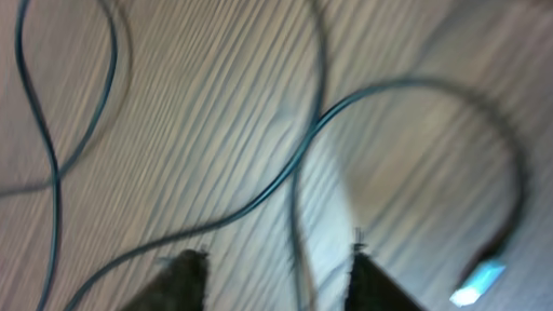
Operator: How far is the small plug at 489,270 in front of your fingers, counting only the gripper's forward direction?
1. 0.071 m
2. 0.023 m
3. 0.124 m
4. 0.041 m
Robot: 1
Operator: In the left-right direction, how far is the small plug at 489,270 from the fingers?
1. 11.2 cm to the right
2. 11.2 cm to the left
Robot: 1
